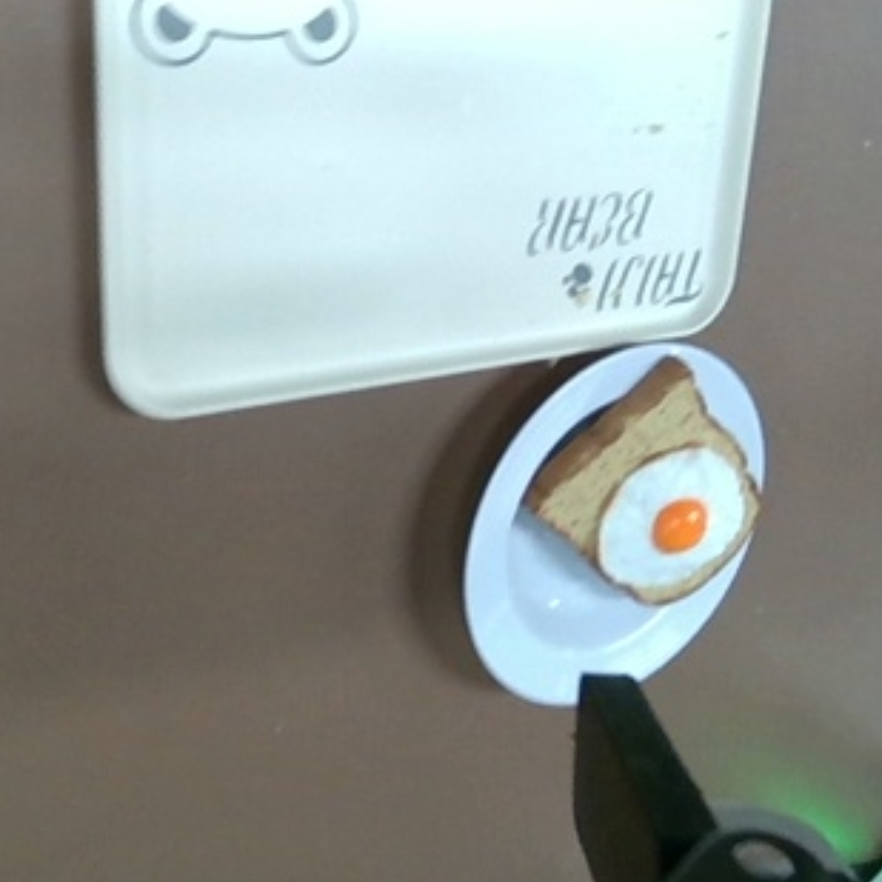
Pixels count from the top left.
The fried egg at 672,518 less wide than 0.2 m? (Y/N) Answer: Y
Which is further into the scene, the fried egg at 672,518 or the plate at 432,58? Answer: The fried egg is further.
